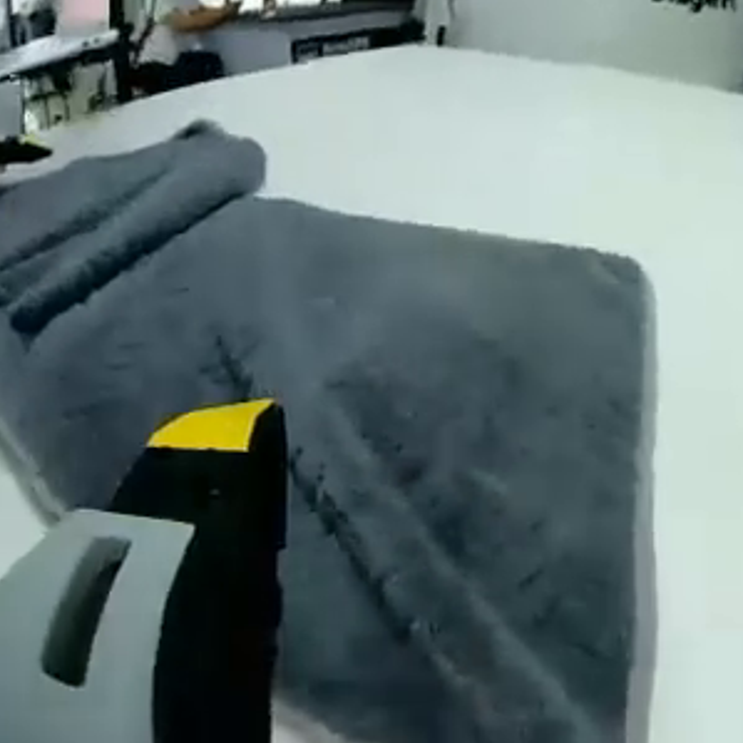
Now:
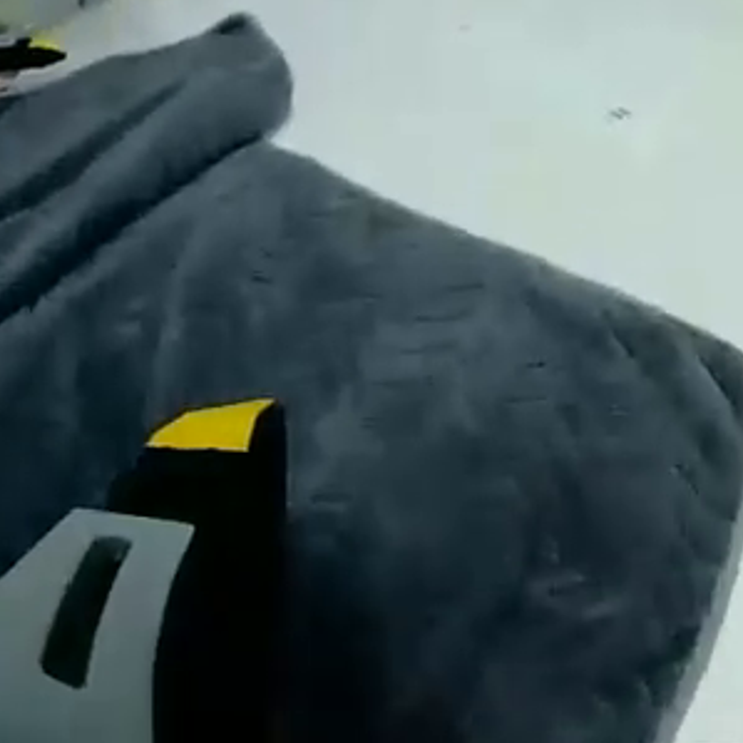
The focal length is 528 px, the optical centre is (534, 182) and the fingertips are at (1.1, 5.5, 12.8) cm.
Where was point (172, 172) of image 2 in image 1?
[187, 213]
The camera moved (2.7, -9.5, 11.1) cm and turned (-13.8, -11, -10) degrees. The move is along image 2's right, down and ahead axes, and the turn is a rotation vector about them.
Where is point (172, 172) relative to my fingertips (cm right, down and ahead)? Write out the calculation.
Same point in image 1: (187, 213)
Lens distortion: noticeable, but triangulation still works here
Without the rotation = (187, 213) rotated by (13.8, 11, 10) degrees = (321, 40)
Parallax in x = 321 − 172 = 149 px
Pixels from centre = 321 − 534 = -213 px
Depth = (focal length × move right − pixels from centre × move ahead) / parallax = (528 × 2.7 − (-213) × 11.1) / 149 = (1425.6 − (-2364.3)) / 149 = 3789.9 / 149 = 25.4 cm
Right of the camera ≈ -21.0 cm
Down from the camera ≈ -0.6 cm
Offset = (right, down, depth) − fingertips = (-21.0, -0.6, 25.4) − (1.1, 5.5, 12.8) = (-22.1, -6.1, 12.6) cm
Would the fingertips close on that exact spot? no
